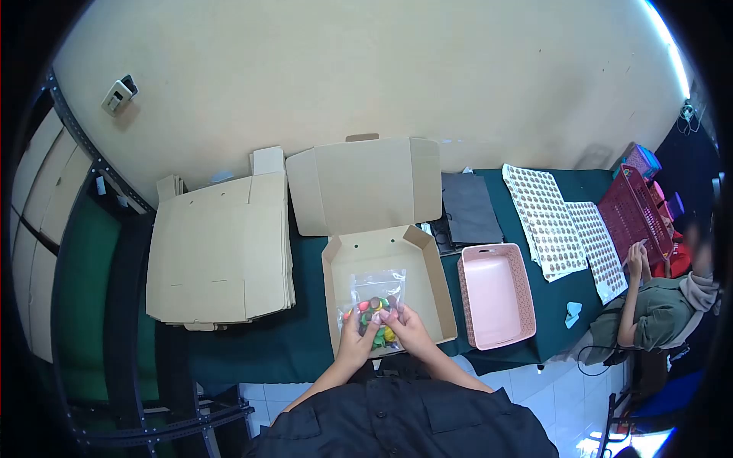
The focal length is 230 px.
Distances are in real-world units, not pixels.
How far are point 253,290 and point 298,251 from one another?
273 millimetres

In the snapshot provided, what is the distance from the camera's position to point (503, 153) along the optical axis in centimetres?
82.9

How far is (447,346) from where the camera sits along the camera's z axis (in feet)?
2.00

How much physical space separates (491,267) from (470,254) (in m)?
0.11

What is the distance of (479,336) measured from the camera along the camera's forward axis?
634 millimetres

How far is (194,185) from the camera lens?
66.2cm

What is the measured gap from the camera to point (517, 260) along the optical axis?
67.8 centimetres

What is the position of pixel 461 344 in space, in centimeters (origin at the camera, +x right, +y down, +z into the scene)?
(27.3, 33.8, 60.9)

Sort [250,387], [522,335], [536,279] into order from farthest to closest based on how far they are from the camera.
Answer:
[250,387]
[536,279]
[522,335]

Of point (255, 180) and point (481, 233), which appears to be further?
point (481, 233)

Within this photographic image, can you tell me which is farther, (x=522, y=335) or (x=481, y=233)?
(x=481, y=233)

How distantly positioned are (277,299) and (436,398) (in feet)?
1.19

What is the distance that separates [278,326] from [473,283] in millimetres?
606

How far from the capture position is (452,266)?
73.4cm

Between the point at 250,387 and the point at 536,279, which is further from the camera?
the point at 250,387

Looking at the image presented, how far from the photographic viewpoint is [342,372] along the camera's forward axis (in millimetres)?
345

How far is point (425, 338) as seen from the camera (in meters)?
0.37

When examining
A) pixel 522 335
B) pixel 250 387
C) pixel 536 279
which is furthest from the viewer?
pixel 250 387

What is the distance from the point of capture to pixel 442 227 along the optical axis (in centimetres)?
76.0

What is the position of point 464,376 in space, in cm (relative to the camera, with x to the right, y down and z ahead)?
(16.9, 26.0, 34.0)

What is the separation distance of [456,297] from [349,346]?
453 mm

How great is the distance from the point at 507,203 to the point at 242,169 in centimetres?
98.8

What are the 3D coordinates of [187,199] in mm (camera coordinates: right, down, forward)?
(-563, -100, 551)
